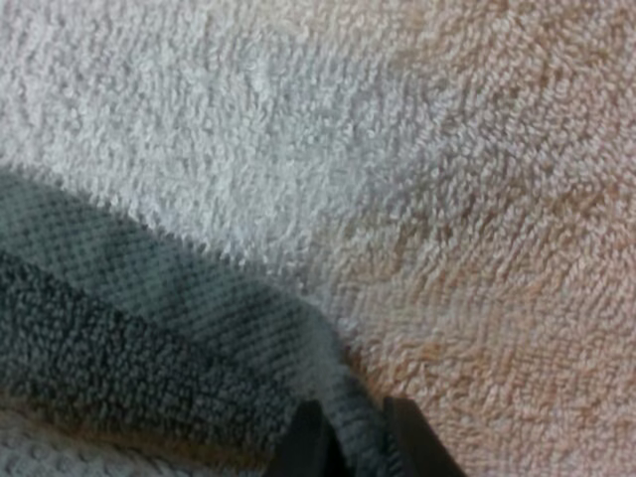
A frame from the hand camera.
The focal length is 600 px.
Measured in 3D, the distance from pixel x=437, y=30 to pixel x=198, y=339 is 82 mm.
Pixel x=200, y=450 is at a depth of 137 mm.
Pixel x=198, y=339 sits 133 mm from the camera.
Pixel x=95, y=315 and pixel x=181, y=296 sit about 19 mm from each other.
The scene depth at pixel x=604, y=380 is 138 mm.
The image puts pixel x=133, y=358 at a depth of 133 mm.
